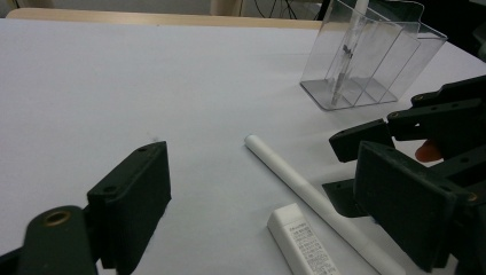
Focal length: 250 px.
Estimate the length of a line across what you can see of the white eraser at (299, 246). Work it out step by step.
Actual size ≈ 2.3 cm
Endpoints: (284, 256), (316, 237)
Apparent size = √((316 - 284)² + (256 - 237)²) = 37 px
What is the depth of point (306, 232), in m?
0.150
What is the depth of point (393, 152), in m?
0.081
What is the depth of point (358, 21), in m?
0.216
